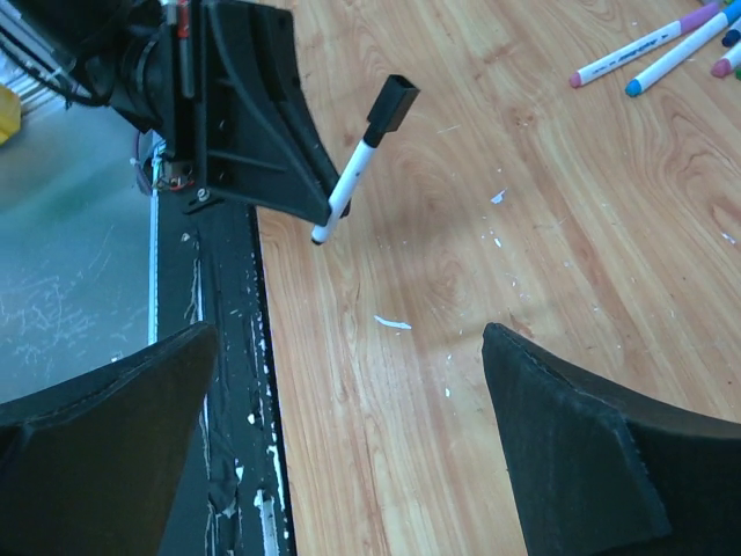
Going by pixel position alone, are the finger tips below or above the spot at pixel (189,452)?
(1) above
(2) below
1

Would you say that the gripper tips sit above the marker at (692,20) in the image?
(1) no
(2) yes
1

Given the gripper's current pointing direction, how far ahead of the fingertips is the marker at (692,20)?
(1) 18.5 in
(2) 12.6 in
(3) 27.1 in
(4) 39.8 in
2

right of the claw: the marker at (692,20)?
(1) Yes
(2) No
1

